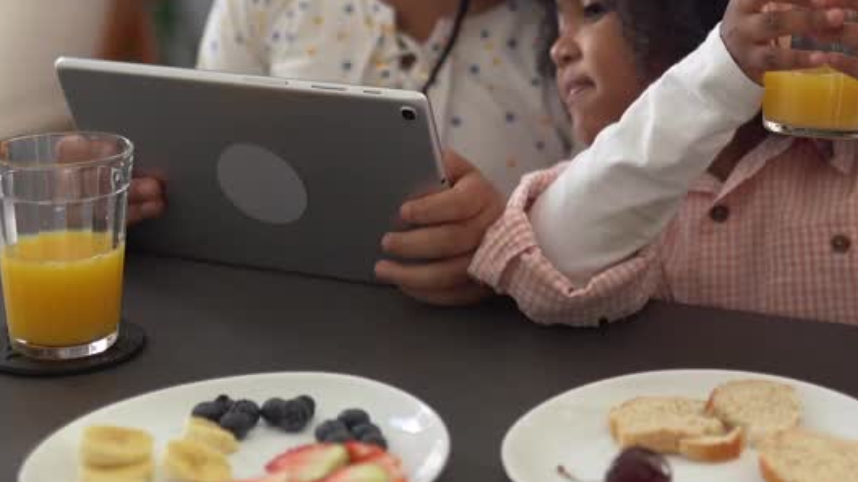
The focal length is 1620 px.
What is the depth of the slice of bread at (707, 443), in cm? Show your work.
Edges: (677, 455), (744, 440)
Real size ≈ 3.7 cm
Size in pixels = √((744 - 677)² + (455 - 440)²) = 69 px
Depth = focal length × real size / size in pixels = 1620 × 3.7 / 69 = 86.9 cm
